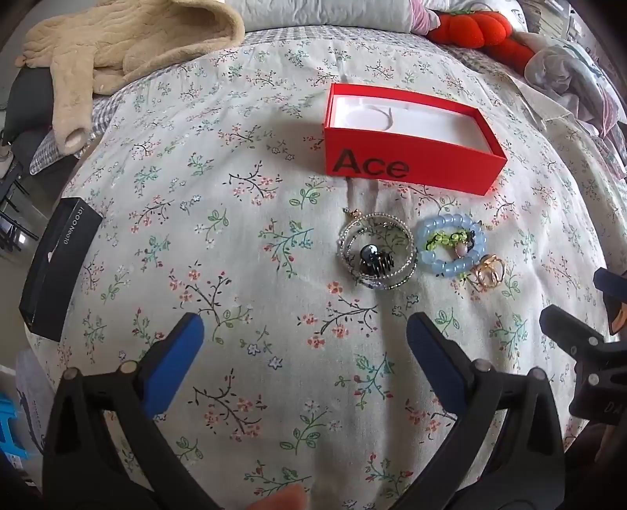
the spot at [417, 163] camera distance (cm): 19.0
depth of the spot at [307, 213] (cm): 21.0
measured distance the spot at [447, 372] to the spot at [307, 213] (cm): 16.9
